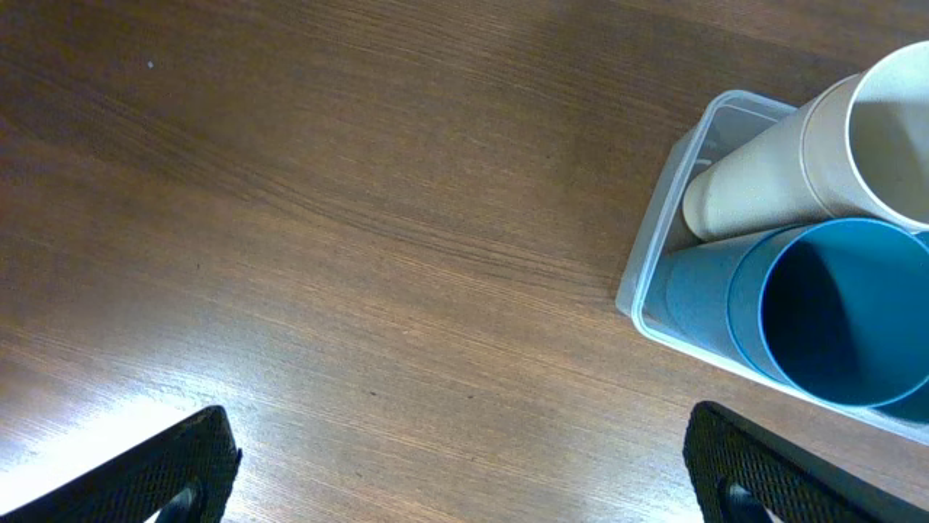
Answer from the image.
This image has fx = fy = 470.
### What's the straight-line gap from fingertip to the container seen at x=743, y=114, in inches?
Roughly 13.2 in.

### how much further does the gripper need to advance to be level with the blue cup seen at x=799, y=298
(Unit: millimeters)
Roughly 202 mm.

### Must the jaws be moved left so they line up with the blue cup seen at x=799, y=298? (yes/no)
No.

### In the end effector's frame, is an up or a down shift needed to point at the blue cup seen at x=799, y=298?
Down.

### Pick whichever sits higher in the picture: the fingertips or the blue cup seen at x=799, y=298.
The blue cup seen at x=799, y=298.

